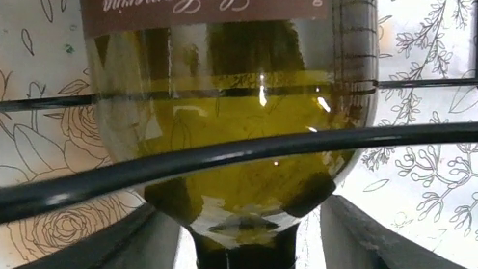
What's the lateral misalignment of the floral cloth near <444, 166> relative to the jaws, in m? 0.095 meters to the right.
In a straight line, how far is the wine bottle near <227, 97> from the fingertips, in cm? My estimate: 7.5 centimeters.
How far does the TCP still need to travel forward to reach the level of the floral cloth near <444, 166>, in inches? Something like 1.6 inches.
